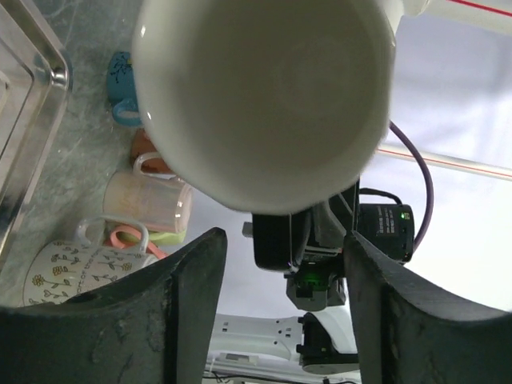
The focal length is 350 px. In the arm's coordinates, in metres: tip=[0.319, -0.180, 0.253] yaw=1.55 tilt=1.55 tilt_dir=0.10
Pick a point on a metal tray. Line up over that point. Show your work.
Metal tray: at (14, 63)
Where the gripper would land: (283, 234)
Offset right in the picture ~ -0.048 m
Offset up in the picture ~ -0.194 m (measured in the arm's xy plane; from this camera angle, the point appears above the landing spot)
Picture right, in the arm's axes = (cos(yaw), sin(yaw)) = (cos(1.55), sin(1.55)) = (0.021, 1.000)
Picture up, in the arm's axes = (-sin(yaw), cos(yaw)) = (-1.000, 0.021)
Move = offset right * picture right + offset up * picture up = -0.048 * (0.021, 1.000) + (-0.194) * (-1.000, 0.021) = (0.193, -0.052) m
Target = tip + move = (0.319, -0.180) + (0.193, -0.052) = (0.512, -0.232) m
Length of the move = sqrt(0.193**2 + (-0.052)**2) = 0.200 m
Lined up already (within 0.02 m)? 0.200 >= 0.02, so no
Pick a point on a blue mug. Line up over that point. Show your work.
Blue mug: at (120, 86)
Where the gripper would land: (283, 234)
Offset right in the picture ~ -0.143 m
Offset up in the picture ~ -0.347 m (measured in the arm's xy plane; from this camera angle, the point appears above the landing spot)
Picture right, in the arm's axes = (cos(yaw), sin(yaw)) = (cos(1.55), sin(1.55)) = (0.021, 1.000)
Picture up, in the arm's axes = (-sin(yaw), cos(yaw)) = (-1.000, 0.021)
Move = offset right * picture right + offset up * picture up = -0.143 * (0.021, 1.000) + (-0.347) * (-1.000, 0.021) = (0.344, -0.150) m
Target = tip + move = (0.319, -0.180) + (0.344, -0.150) = (0.663, -0.330) m
Length of the move = sqrt(0.344**2 + (-0.150)**2) = 0.375 m
Lined up already (within 0.02 m)? 0.375 >= 0.02, so no
